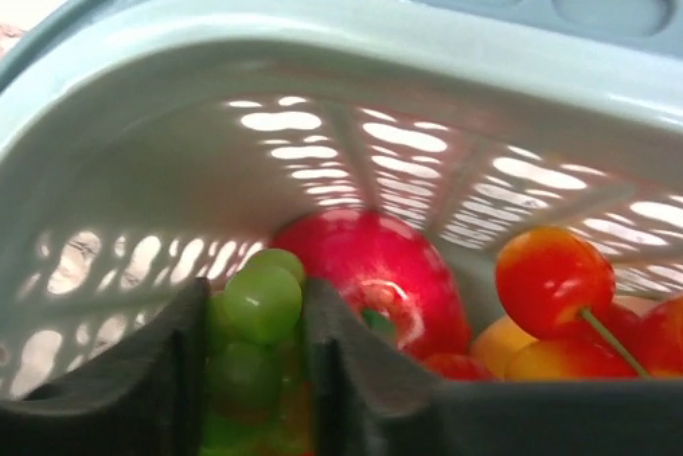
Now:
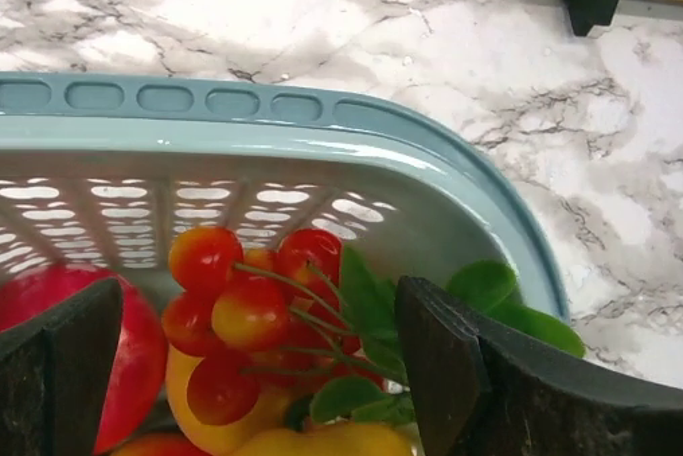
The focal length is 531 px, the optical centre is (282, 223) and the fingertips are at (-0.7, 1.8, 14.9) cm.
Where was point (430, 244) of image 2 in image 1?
out of view
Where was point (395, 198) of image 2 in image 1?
out of view
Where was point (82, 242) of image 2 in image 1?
[415, 202]
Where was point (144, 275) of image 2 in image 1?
[462, 254]
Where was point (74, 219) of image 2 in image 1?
[431, 181]
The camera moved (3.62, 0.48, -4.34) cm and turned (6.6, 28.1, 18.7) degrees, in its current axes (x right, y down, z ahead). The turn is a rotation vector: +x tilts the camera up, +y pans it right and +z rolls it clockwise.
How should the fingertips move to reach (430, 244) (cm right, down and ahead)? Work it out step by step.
Match in image 1: out of view, so can't triangulate
Estimated depth ≈ 14.7 cm
Right of the camera = (x - centre x) * depth / focal length = (430 - 282) * 14.7 / 531 = 4.1 cm
Down from the camera = (y - centre y) * depth / focal length = (244 - 223) * 14.7 / 531 = 0.6 cm
From the fingertips = (right, down, depth) - fingertips = (4.1, 0.6, 14.7) - (-0.7, 1.8, 14.9) = (4.8, -1.2, -0.2) cm
Between the fingers? maybe
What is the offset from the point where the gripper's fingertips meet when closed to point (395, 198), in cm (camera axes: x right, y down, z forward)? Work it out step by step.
Match in image 1: out of view, so can't triangulate
Estimated depth ≈ 13.6 cm
Right of the camera = (x - centre x) * depth / focal length = (395 - 282) * 13.6 / 531 = 2.9 cm
Down from the camera = (y - centre y) * depth / focal length = (198 - 223) * 13.6 / 531 = -0.6 cm
From the fingertips = (right, down, depth) - fingertips = (2.9, -0.6, 13.6) - (-0.7, 1.8, 14.9) = (3.6, -2.4, -1.3) cm
Between the fingers? no
